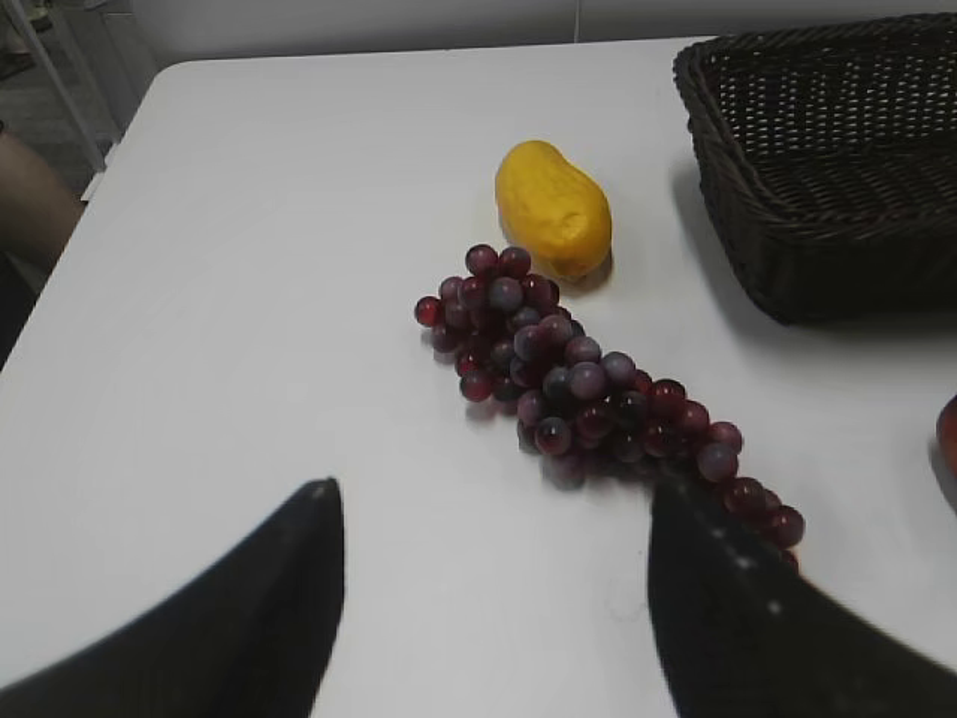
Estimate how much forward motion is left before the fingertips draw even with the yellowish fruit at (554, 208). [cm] about 34.9 centimetres
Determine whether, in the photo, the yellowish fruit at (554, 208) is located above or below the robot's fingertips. above
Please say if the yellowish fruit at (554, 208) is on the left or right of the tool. right
